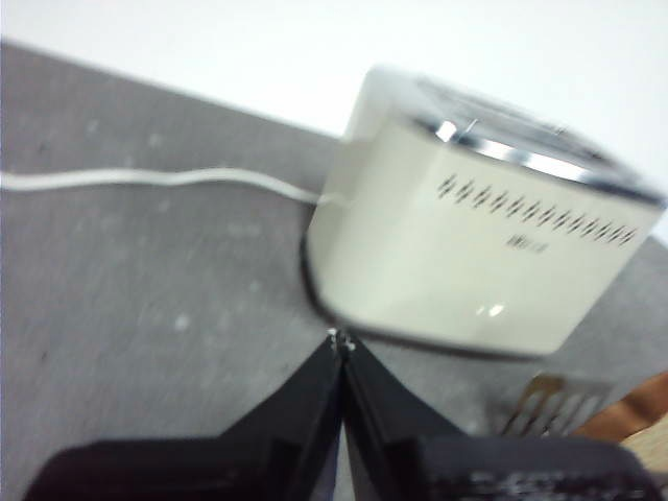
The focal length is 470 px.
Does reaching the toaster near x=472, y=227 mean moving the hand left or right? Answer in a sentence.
Aligning the TCP with the toaster near x=472, y=227 requires a shift to the right.

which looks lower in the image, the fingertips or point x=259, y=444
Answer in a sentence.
Point x=259, y=444 is lower in the image.

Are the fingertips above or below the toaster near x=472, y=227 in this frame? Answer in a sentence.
In the frame, the fingertips are below the toaster near x=472, y=227.

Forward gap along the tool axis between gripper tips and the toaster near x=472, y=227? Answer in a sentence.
The approach depth from the fingertips to the toaster near x=472, y=227 is about 197mm.

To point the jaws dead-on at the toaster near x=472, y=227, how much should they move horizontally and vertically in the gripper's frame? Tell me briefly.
Shift 90mm right and 27mm down.

